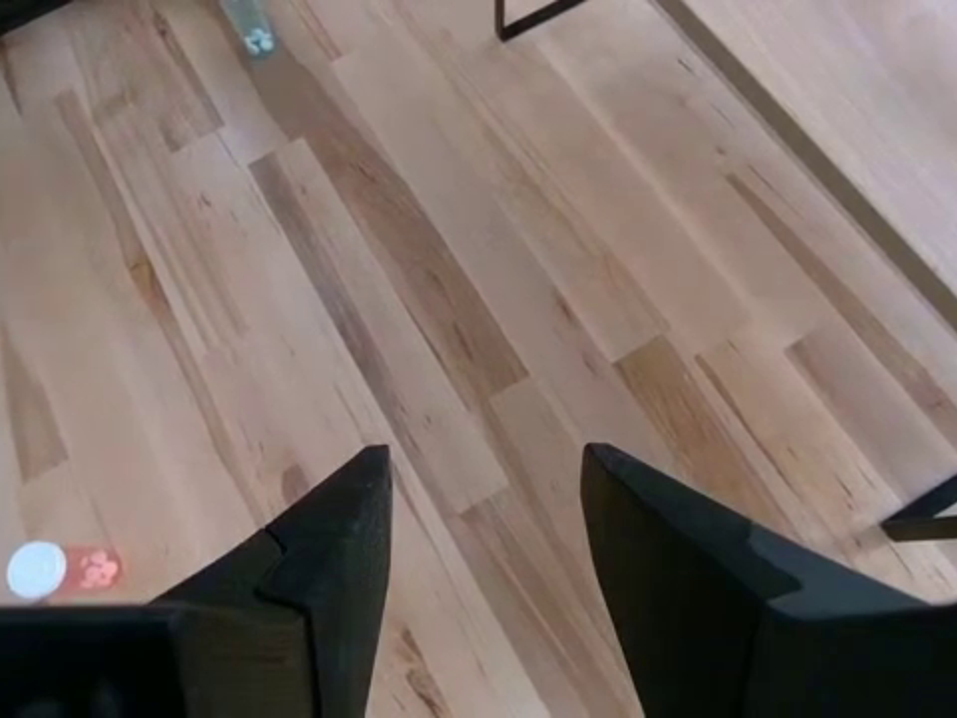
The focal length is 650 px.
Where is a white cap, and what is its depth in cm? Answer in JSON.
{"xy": [38, 561], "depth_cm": 31.4}
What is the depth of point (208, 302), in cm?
41.7
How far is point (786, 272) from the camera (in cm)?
39.5
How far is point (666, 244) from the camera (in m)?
0.406
